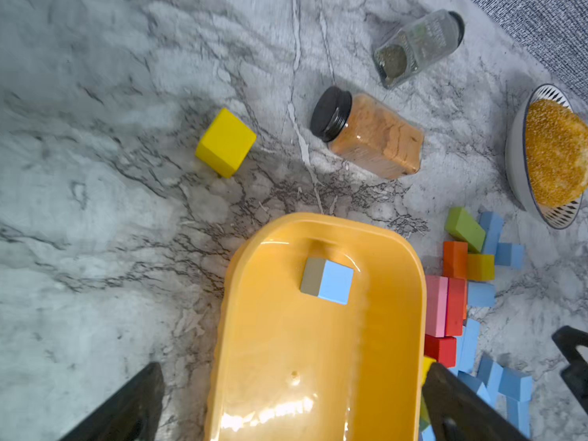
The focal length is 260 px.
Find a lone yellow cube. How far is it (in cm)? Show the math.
Pixel: (226, 143)
Edges: (207, 130), (244, 158)
Span in pixels = sqrt((244 - 207)^2 + (158 - 130)^2) = 46 px
True span: about 3.0 cm
Depth = focal length * true span / span in pixels = 260 * 3.0 / 46 = 17.0 cm
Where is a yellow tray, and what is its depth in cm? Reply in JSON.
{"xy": [311, 354], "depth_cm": 23.2}
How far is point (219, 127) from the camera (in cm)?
17.8
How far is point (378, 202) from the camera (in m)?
0.28
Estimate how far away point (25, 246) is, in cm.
15.4
